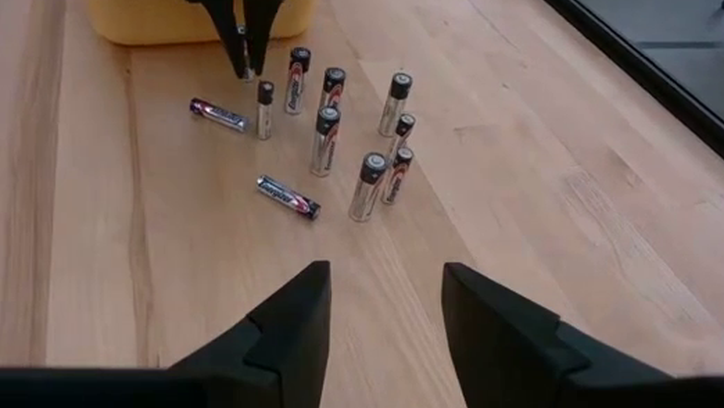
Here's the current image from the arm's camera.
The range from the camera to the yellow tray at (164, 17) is 0.330 m.
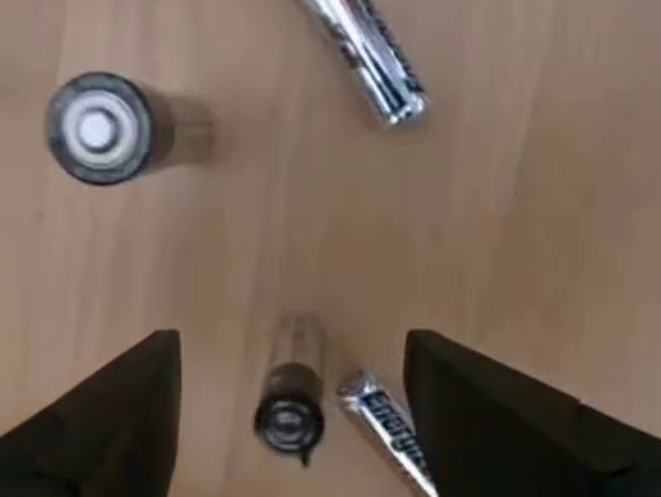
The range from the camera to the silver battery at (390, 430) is 0.124 m.
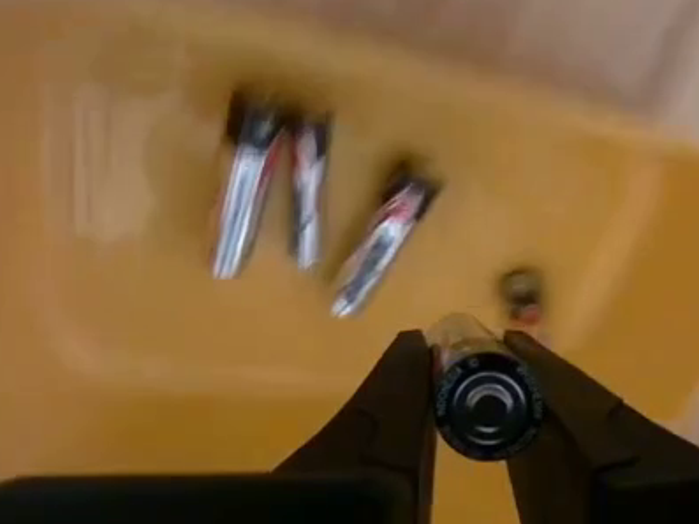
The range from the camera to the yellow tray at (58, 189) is 0.158 m.
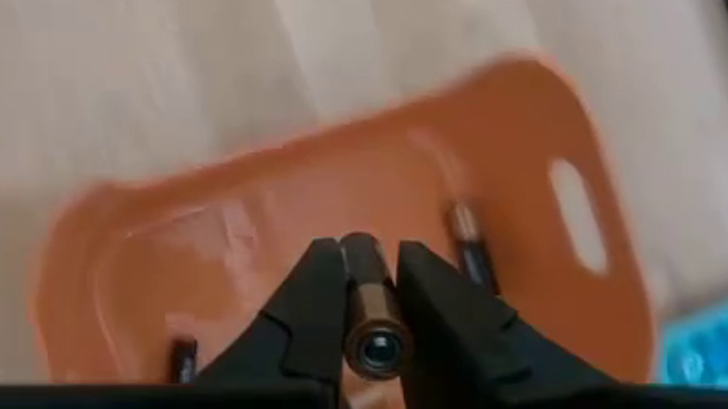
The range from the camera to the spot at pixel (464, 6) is 0.303 m.
